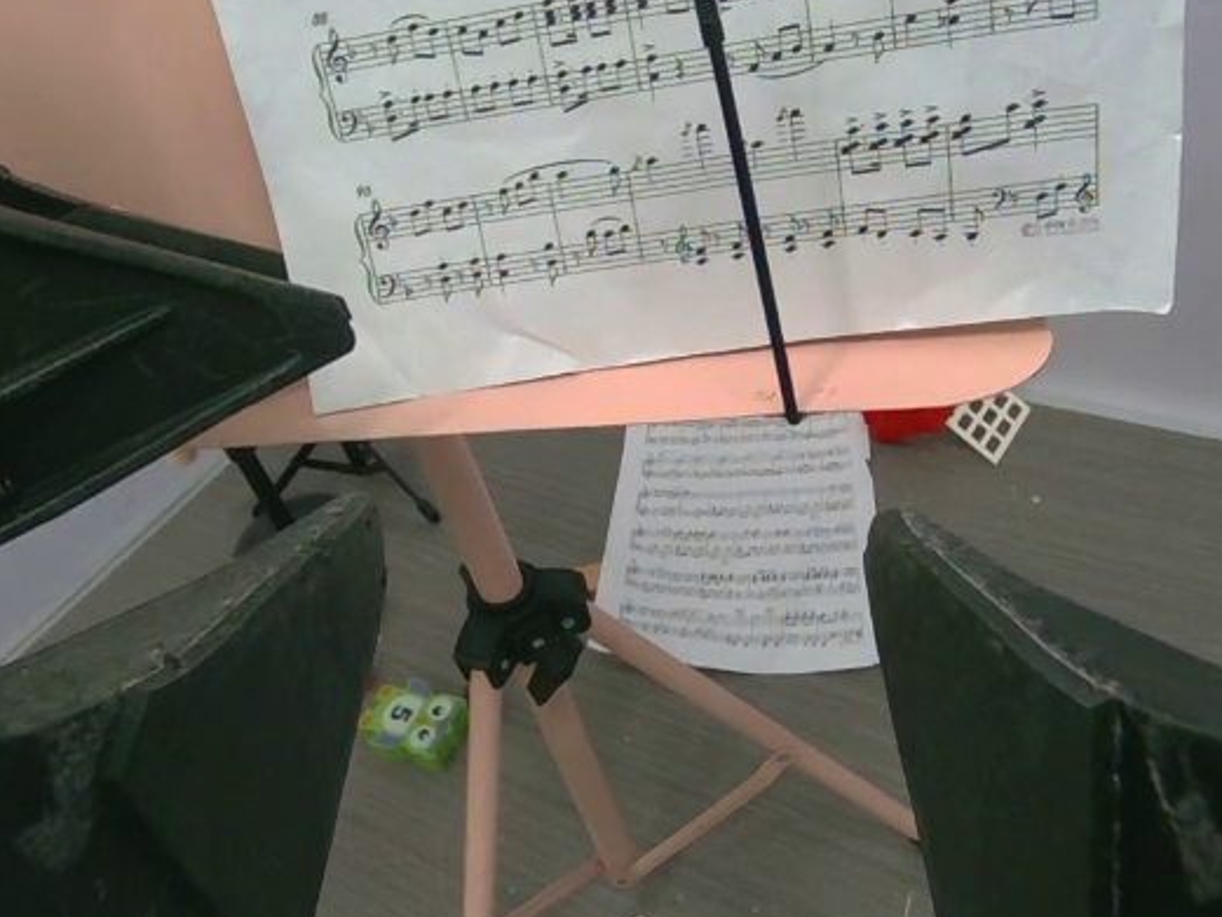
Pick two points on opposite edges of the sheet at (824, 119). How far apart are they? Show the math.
Physical size ≈ 20.9 cm
Endpoints: (249, 119), (1180, 119)
Size in pixels = 1180 - 249 = 931 px
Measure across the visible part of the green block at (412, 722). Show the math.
Physical size ≈ 5.2 cm
Endpoints: (403, 761), (422, 686)
Size in pixels = √((422 - 403)² + (761 - 686)²) = 77 px
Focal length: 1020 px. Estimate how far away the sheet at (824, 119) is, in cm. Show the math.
Depth = focal length × physical size / size in pixels = 1020 × 20.9 / 931 = 22.9 cm
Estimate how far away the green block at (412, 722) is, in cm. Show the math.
Depth = focal length × physical size / size in pixels = 1020 × 5.2 / 77 = 68.9 cm
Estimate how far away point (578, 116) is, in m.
0.233
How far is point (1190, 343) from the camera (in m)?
0.776
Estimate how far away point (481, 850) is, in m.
0.435
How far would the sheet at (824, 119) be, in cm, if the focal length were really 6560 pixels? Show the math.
Depth = focal length × physical size / size in pixels = 6560 × 20.9 / 931 = 147.3 cm
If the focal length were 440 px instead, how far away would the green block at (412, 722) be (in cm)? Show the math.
Depth = focal length × physical size / size in pixels = 440 × 5.2 / 77 = 29.7 cm
